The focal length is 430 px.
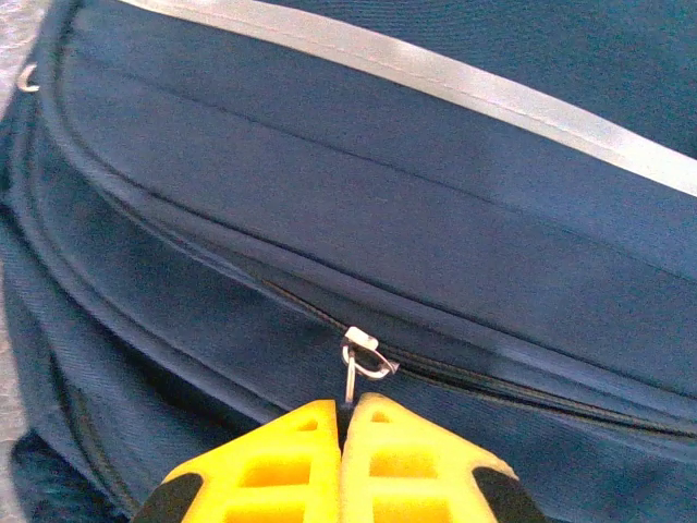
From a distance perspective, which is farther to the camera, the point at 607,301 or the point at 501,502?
the point at 607,301

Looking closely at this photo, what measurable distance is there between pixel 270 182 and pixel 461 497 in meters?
0.090

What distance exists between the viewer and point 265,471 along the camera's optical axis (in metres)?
0.072

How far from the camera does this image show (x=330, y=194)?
11.8 cm

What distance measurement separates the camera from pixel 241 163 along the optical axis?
0.397ft

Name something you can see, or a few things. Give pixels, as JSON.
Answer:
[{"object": "slider", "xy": [366, 347]}]

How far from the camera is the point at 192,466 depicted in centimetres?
6.5

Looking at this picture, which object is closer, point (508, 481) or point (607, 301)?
point (508, 481)

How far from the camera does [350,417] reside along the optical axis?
0.080m

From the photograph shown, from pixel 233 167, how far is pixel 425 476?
0.091 metres

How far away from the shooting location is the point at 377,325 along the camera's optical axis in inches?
4.54

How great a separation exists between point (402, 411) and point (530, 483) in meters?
0.063

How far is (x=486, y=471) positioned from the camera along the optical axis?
62mm

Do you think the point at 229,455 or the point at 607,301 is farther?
the point at 607,301

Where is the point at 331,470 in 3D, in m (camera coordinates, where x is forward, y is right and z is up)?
(0.064, -0.002, -0.031)

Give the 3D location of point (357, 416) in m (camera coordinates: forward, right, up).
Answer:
(0.080, 0.003, -0.029)

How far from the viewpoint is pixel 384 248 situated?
0.114 meters
